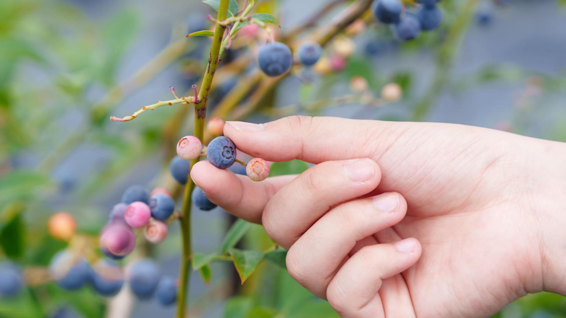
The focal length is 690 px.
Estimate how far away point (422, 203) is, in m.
0.229
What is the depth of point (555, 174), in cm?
22.0
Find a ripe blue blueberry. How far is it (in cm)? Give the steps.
Position in the image: (144, 278)
Edge pixels: (142, 298), (146, 259)
Size in pixels = sqrt((146 - 142)^2 + (298 - 259)^2) = 39 px
Physical size ≈ 1.5 cm
Depth = focal length * physical size / size in pixels = 690 * 1.5 / 39 = 26.5 cm
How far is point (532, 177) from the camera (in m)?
0.221
